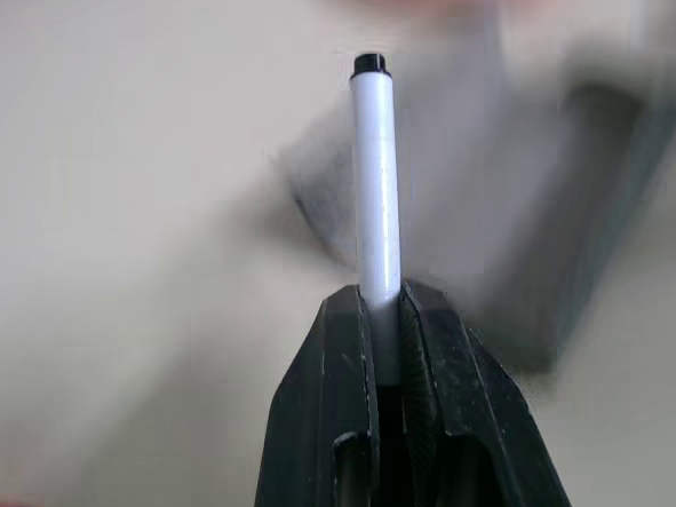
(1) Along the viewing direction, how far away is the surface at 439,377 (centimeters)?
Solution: The depth is 6.3cm.
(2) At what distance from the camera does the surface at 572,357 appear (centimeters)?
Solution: Its depth is about 15.4cm.
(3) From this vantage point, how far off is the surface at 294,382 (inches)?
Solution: 2.6in from the camera.
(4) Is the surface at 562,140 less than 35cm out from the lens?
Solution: yep
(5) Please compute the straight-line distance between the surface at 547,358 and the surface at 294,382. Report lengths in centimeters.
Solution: Around 11.9cm, point to point.
